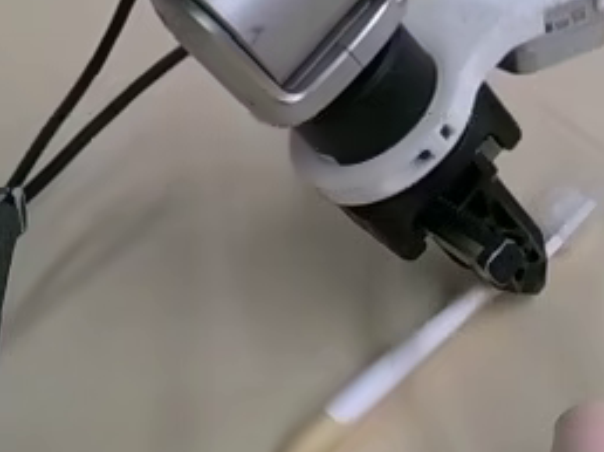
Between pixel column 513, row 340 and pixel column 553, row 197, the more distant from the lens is pixel column 553, row 197.
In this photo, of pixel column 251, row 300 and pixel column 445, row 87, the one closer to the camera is pixel column 445, row 87.
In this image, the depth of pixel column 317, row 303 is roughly thirty-six centimetres.
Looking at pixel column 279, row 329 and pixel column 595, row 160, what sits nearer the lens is pixel column 279, row 329.
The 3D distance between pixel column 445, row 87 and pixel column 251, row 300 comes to twelve centimetres.
